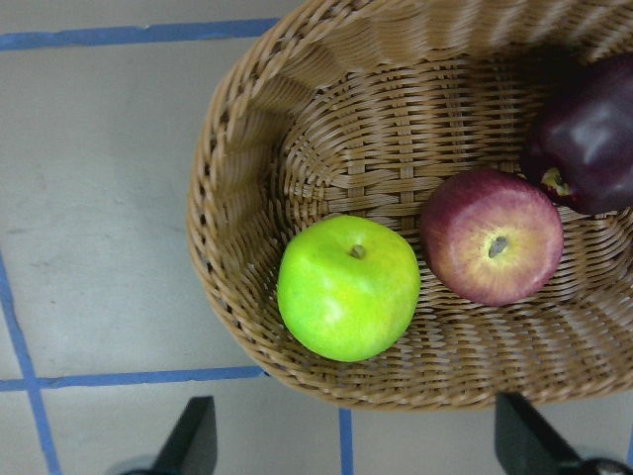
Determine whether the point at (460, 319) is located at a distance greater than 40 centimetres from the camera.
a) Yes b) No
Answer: b
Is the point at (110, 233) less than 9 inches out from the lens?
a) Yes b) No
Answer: b
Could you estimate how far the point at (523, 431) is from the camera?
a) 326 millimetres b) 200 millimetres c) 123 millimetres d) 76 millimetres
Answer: c
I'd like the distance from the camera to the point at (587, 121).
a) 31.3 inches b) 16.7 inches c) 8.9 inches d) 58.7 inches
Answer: c
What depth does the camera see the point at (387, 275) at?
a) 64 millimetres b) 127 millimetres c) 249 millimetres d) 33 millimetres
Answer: c
